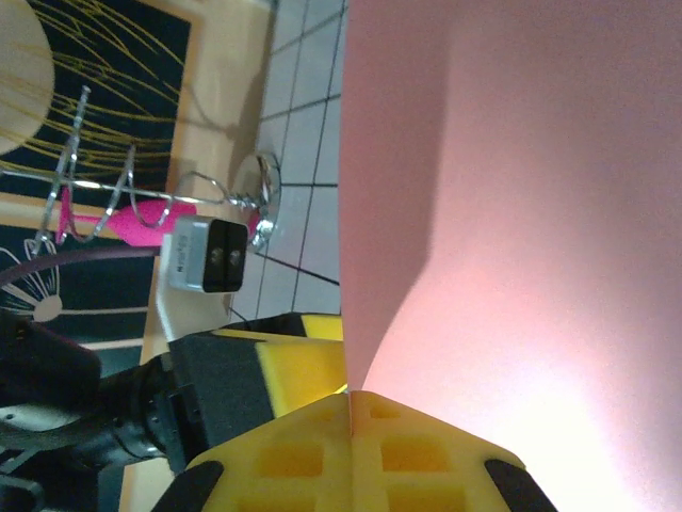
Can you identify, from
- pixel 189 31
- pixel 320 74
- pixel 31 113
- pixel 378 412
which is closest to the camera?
pixel 378 412

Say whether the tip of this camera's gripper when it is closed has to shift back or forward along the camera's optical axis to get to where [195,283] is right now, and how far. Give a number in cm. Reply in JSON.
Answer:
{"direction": "forward", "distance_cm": 13.2}

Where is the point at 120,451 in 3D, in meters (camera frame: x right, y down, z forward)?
(-0.124, 0.108, 0.235)

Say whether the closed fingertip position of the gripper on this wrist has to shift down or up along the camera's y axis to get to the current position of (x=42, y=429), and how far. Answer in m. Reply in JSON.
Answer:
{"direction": "down", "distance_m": 0.050}

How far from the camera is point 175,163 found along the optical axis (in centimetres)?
67.4

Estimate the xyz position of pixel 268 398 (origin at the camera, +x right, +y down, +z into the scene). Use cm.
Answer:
(-2.8, 5.2, 16.0)

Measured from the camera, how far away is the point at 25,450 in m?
0.22

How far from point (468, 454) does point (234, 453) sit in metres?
0.04

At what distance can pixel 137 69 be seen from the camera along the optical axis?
62.5cm

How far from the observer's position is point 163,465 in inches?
29.16

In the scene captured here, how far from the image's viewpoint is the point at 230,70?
2.289 ft

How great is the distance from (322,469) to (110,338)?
0.70 metres

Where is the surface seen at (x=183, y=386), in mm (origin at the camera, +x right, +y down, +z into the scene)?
(-67, 54, 179)

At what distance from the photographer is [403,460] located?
7.1 cm

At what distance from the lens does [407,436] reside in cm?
7.0

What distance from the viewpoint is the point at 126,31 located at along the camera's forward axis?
0.61m

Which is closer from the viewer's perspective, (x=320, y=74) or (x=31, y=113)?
(x=320, y=74)

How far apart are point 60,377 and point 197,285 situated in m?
0.08

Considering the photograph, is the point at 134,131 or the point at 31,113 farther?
the point at 134,131

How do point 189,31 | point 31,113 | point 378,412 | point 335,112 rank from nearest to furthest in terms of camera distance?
1. point 378,412
2. point 335,112
3. point 31,113
4. point 189,31

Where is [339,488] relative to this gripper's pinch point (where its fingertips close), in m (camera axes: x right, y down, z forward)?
(-0.002, -0.003, -0.036)

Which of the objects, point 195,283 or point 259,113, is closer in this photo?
point 195,283

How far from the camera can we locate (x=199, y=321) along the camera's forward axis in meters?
0.23

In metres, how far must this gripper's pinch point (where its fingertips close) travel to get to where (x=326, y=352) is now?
0.08

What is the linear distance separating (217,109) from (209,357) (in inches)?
24.37

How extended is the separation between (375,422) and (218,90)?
0.72 meters

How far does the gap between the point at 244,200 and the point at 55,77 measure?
0.31 metres
